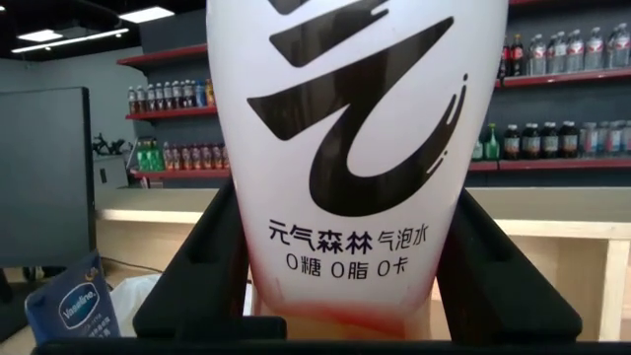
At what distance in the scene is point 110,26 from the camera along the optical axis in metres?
2.999

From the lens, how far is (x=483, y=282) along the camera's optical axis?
0.073m

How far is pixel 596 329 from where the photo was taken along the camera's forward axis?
14.46 inches

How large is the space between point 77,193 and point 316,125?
57.1 centimetres

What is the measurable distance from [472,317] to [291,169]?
0.182 feet

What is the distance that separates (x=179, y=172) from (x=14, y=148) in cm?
151.7

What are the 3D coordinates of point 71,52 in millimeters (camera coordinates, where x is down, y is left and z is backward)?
(-1283, 2530, -3247)

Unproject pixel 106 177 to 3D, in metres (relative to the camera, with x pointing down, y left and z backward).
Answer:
(-0.008, 2.025, -3.052)

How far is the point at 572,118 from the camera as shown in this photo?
5.426 ft

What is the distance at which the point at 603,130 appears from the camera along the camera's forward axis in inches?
61.36

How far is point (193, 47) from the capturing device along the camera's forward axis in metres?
1.845

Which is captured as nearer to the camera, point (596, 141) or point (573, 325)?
point (573, 325)

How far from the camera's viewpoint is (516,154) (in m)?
1.721

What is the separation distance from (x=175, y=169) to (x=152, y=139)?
0.245 metres

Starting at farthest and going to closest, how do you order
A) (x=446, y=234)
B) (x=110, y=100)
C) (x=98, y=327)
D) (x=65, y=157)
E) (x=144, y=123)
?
(x=110, y=100) > (x=144, y=123) > (x=65, y=157) > (x=98, y=327) > (x=446, y=234)

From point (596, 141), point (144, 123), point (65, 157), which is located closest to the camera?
point (65, 157)

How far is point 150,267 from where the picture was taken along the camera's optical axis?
2.089 ft

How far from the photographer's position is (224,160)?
6.378 feet

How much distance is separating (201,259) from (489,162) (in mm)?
1872

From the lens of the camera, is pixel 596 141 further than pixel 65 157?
Yes

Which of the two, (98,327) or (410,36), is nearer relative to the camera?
(410,36)

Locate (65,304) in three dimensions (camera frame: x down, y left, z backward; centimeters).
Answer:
(9.8, 19.7, -24.7)

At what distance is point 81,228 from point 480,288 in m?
0.586
